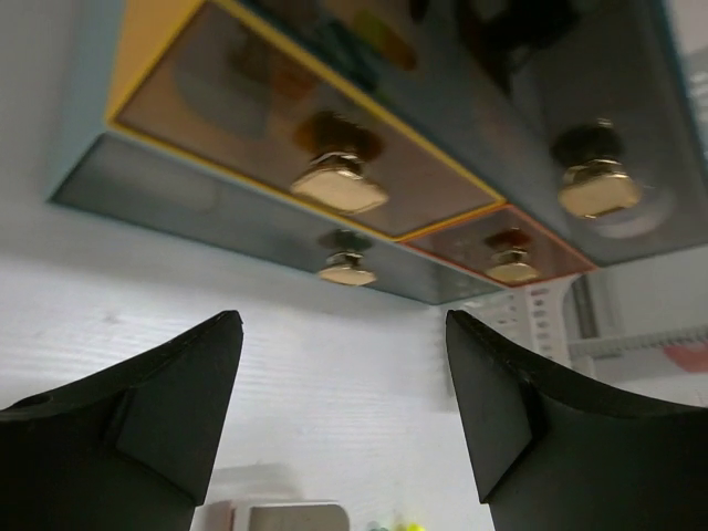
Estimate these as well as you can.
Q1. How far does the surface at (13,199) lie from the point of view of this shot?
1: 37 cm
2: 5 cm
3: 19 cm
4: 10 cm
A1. 3

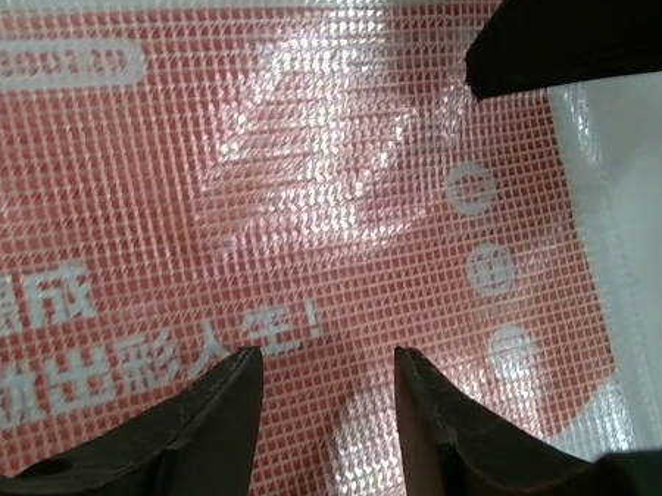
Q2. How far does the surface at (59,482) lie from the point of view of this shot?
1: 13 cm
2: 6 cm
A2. 2

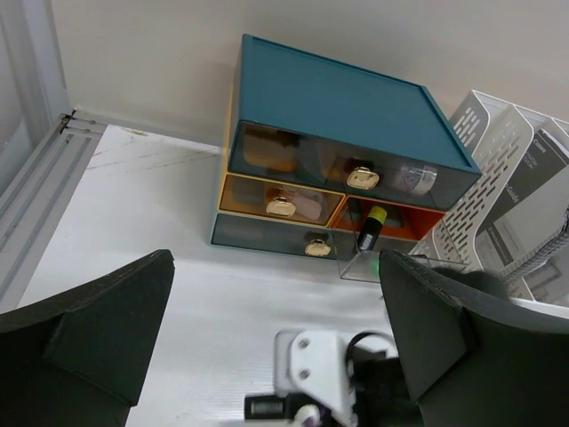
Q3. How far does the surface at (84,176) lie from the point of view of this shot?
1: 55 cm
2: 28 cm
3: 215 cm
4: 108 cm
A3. 1

